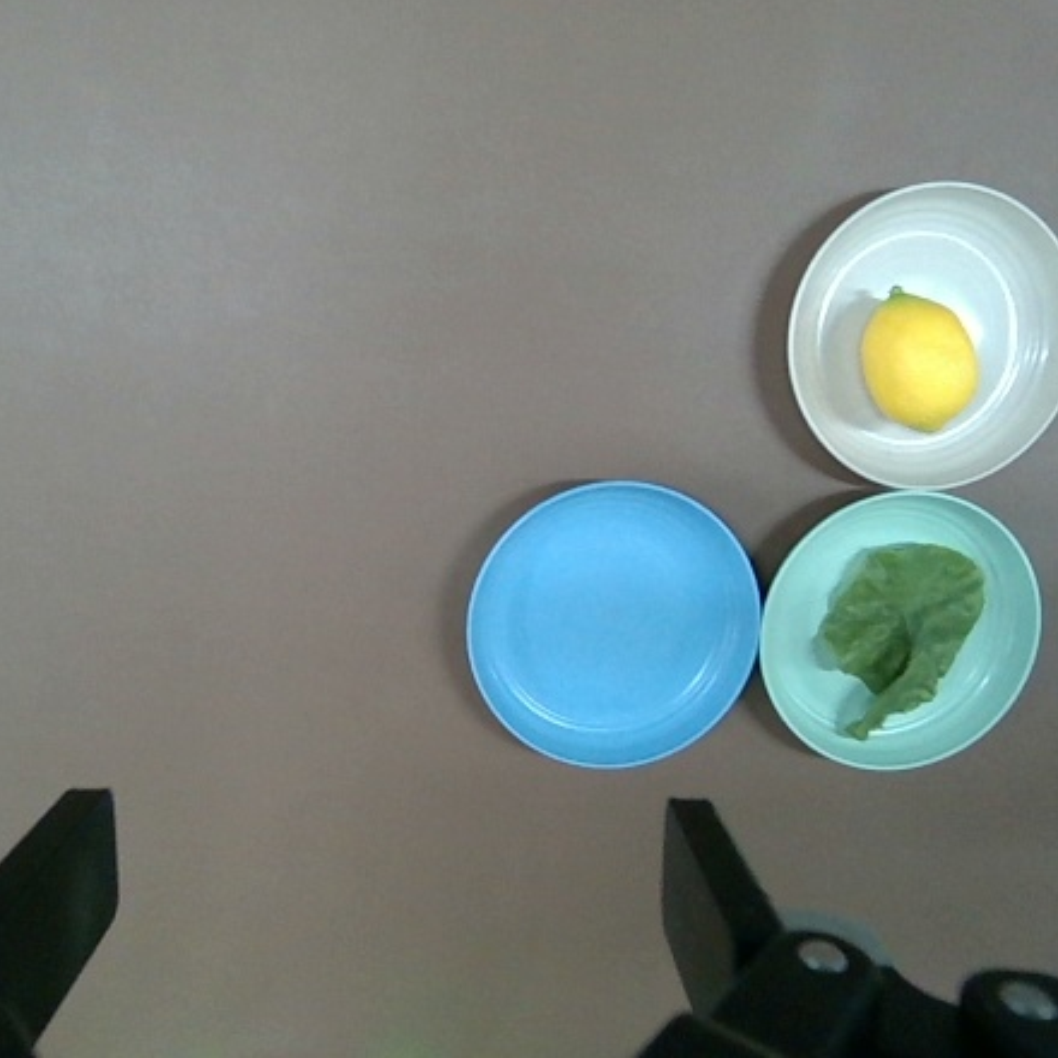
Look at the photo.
Tell me how far into the scene the lettuce sits, measured from the camera. Give it in cm. Answer in JSON.
Answer:
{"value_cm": 64.4}
Please work out how wide the lemon is. Give it in cm. Answer in JSON.
Answer:
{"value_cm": 7.6}
Say the depth of the lemon. Give it in cm. Answer in JSON.
Answer:
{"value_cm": 56.8}
